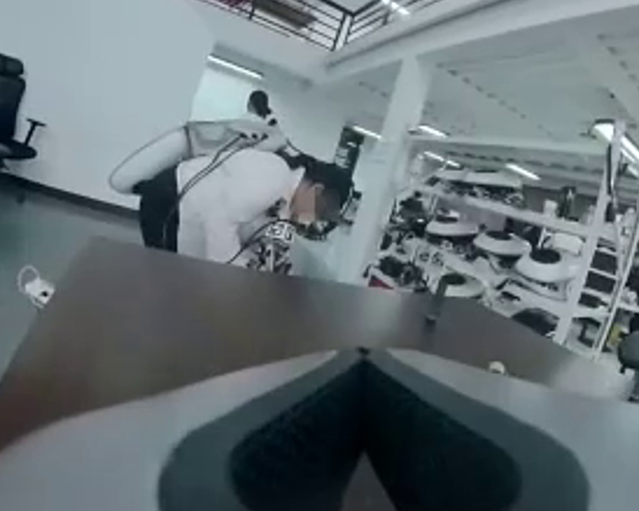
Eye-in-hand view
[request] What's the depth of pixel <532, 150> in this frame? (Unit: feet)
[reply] 6.2 ft.
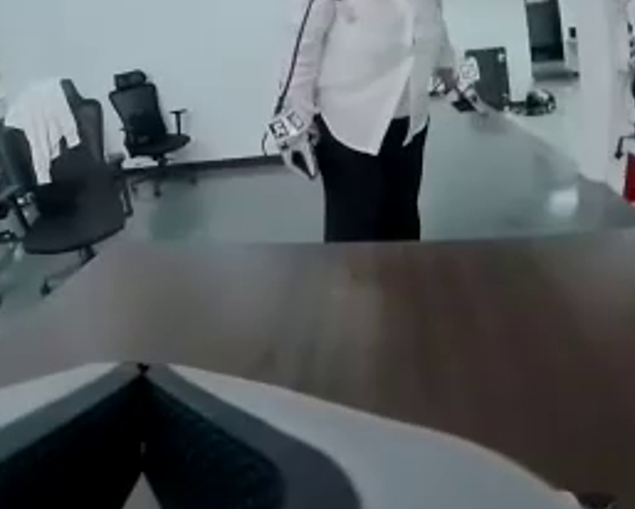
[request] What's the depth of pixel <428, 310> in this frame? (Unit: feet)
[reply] 1.3 ft.
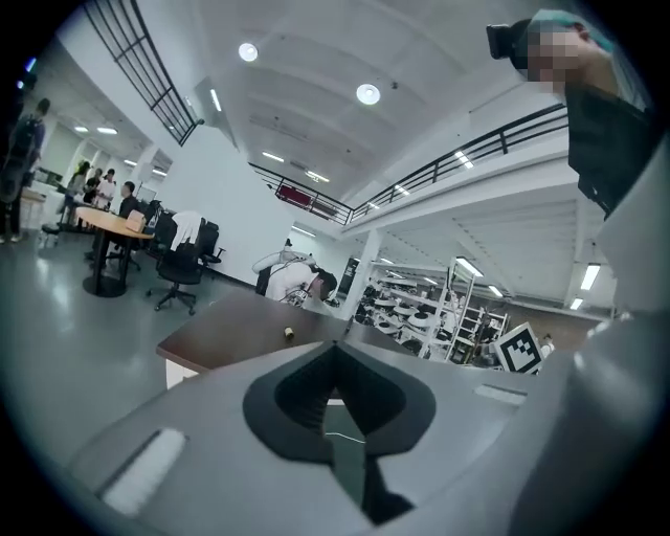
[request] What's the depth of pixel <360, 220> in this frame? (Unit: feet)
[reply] 13.9 ft.
